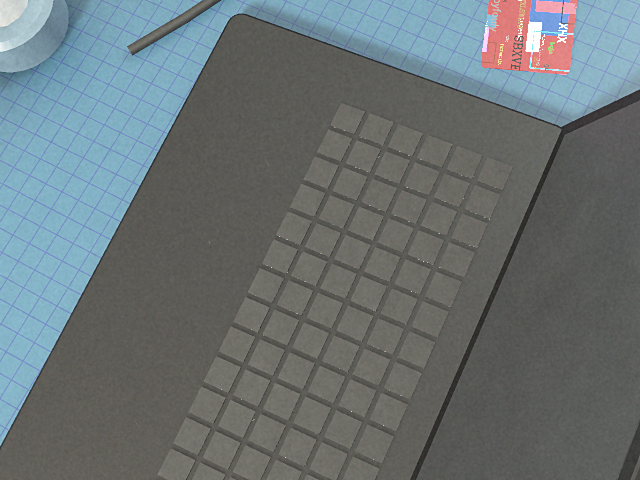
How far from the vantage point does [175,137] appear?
2.118ft

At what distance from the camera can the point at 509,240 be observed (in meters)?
0.597

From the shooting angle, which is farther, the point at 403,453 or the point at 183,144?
the point at 183,144

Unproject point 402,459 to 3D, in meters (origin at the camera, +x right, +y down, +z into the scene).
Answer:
(0.045, 0.119, 0.566)

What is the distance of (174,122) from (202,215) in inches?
2.60

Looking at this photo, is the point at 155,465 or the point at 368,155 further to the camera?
the point at 368,155

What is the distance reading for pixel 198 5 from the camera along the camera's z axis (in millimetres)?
679

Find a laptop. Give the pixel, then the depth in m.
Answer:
(354, 288), 0.600 m

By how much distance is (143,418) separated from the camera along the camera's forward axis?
59.2cm

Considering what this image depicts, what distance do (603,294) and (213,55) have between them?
12.22 inches

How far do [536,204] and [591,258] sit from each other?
10.4 centimetres

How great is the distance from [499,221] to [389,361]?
0.103 metres

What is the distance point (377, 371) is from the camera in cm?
58.2

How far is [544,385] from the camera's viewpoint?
470 mm

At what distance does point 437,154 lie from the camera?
24.35 inches

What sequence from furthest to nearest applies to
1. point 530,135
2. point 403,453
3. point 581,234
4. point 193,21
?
point 193,21, point 530,135, point 403,453, point 581,234

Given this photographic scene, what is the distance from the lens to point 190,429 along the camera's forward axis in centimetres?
58.6

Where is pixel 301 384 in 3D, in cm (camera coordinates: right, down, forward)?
(-1.0, 8.1, 58.6)
